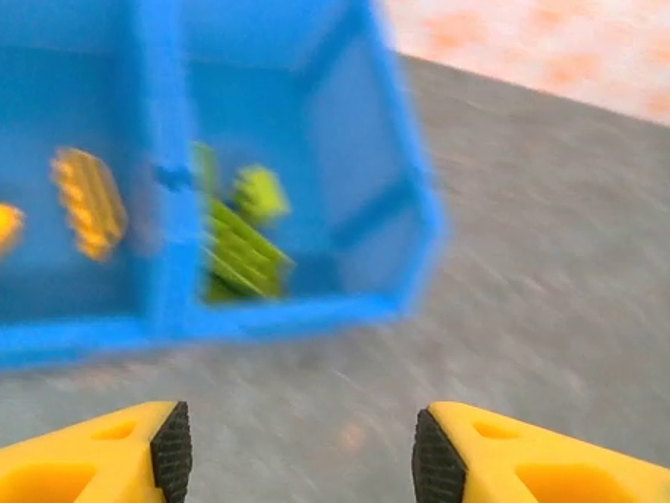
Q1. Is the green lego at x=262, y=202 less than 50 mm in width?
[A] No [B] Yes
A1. B

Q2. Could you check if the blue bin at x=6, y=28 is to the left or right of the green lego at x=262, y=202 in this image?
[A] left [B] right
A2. A

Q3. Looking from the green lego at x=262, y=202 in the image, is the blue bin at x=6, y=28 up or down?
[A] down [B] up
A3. B

